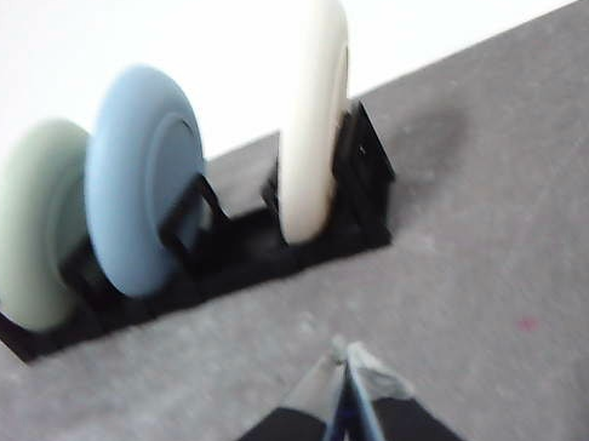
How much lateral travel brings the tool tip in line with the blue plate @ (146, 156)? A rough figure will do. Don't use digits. left: one hundred fifty-one millimetres
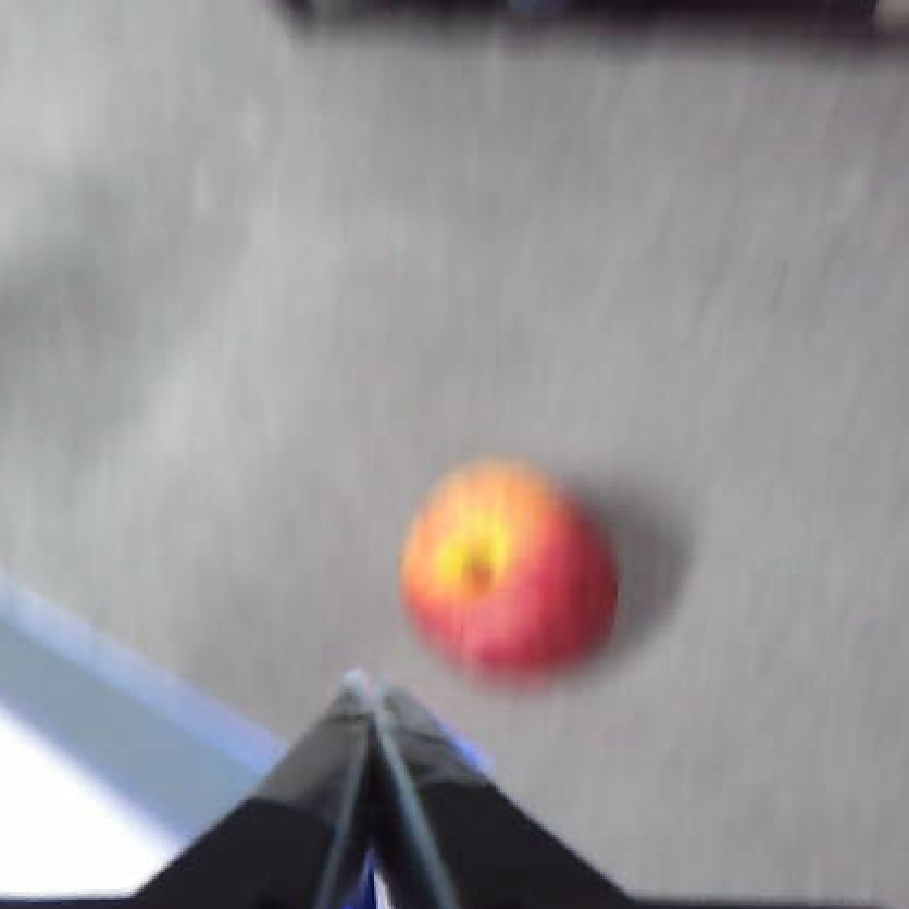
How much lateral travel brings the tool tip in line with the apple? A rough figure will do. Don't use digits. right: forty-four millimetres
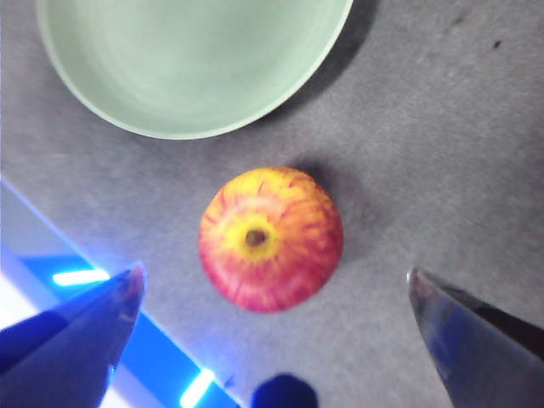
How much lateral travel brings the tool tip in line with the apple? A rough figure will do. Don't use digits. left: three millimetres
